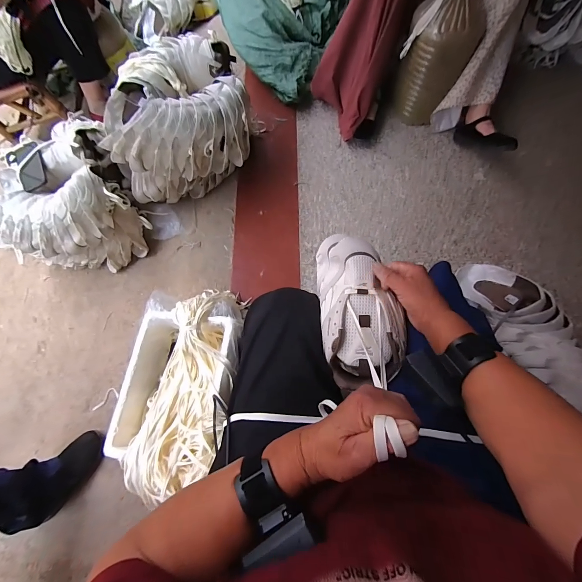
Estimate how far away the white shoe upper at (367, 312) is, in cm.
45.2
